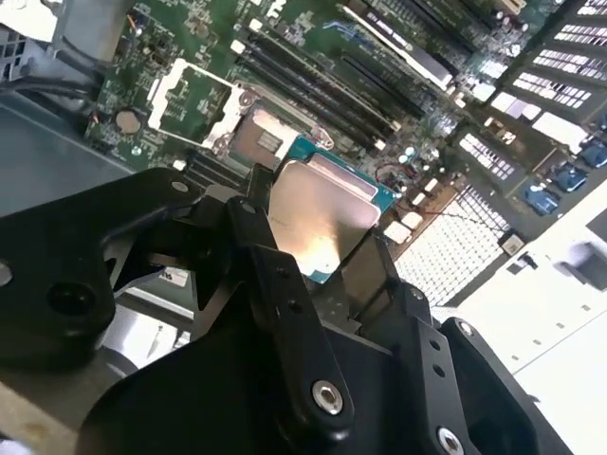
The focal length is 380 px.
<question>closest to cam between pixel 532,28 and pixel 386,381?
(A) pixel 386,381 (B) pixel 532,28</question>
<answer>(A) pixel 386,381</answer>
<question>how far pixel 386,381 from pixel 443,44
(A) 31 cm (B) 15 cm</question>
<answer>(A) 31 cm</answer>
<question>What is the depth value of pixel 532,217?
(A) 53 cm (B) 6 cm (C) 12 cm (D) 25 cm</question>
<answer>(D) 25 cm</answer>
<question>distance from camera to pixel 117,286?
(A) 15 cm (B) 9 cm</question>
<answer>(B) 9 cm</answer>
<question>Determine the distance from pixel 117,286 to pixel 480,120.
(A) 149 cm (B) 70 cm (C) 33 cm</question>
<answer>(C) 33 cm</answer>
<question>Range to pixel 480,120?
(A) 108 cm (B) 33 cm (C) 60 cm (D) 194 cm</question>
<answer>(B) 33 cm</answer>
